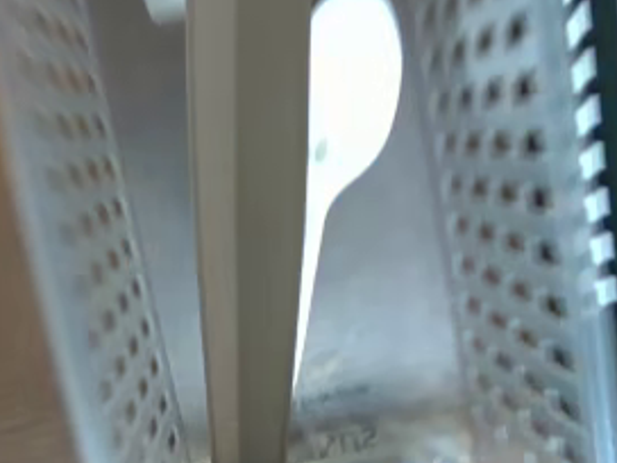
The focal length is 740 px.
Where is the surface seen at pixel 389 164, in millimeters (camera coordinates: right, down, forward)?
(26, -22, 252)

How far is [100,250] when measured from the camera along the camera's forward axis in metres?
0.25

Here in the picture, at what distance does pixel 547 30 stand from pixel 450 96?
6.7 centimetres

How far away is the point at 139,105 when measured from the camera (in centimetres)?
24.3

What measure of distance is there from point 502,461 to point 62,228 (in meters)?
0.17

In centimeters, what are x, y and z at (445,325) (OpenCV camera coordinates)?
(4.7, 3.3, 26.3)

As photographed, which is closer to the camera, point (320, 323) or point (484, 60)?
point (484, 60)

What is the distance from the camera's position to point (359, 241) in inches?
10.05

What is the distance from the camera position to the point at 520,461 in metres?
0.23

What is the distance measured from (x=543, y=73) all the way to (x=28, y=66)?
0.16 meters

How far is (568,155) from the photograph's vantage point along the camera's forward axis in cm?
17.2

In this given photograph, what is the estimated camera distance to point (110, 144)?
0.24m

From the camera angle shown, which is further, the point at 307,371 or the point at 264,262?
the point at 307,371

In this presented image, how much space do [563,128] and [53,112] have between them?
0.524 feet

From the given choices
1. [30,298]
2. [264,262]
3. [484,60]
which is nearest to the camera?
[264,262]

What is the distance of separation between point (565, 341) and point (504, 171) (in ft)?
0.15

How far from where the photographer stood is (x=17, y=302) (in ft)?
0.81

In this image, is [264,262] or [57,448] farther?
[57,448]

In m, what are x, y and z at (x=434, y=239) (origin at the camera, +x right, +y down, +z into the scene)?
(0.042, 0.003, 0.258)

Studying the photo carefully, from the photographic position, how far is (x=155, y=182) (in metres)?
0.25

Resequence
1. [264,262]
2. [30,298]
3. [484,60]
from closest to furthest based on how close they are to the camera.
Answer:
1. [264,262]
2. [484,60]
3. [30,298]

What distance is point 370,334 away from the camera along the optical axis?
0.856 feet

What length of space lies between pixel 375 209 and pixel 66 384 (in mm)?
124
